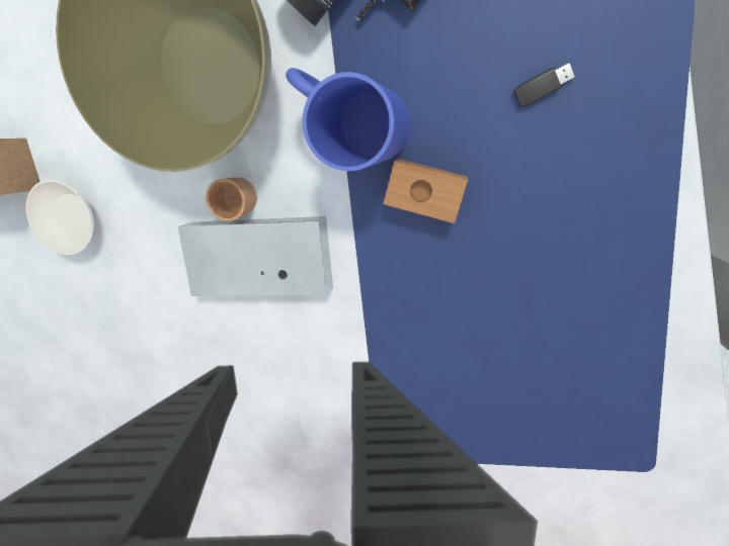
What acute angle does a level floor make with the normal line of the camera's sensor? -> ~69 degrees
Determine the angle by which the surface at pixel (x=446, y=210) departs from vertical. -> ~90 degrees
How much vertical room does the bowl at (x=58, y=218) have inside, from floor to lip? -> ~18 millimetres
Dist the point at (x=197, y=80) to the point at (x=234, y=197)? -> ~113 millimetres
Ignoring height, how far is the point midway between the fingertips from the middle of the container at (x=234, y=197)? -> ~164 millimetres
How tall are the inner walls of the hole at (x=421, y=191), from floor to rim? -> ~11 millimetres
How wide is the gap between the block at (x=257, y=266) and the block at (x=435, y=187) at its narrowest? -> ~65 millimetres
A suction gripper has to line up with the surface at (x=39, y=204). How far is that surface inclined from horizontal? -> ~50 degrees
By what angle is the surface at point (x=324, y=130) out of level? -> ~90 degrees
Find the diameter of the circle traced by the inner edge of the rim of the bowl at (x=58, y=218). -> ~77 millimetres
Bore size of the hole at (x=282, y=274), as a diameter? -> ~10 millimetres
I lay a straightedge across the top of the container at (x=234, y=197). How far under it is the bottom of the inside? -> ~25 millimetres
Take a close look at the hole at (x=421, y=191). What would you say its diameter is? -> ~19 millimetres
